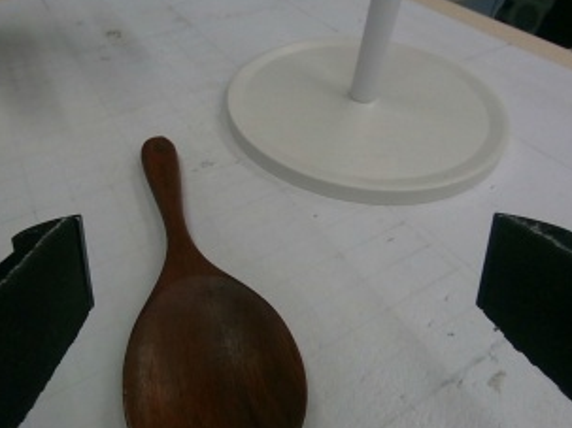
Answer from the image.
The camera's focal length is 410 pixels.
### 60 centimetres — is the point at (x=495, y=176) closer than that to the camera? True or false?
True

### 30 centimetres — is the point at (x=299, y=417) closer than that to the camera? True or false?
True

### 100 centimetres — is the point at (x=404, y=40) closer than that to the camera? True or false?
True

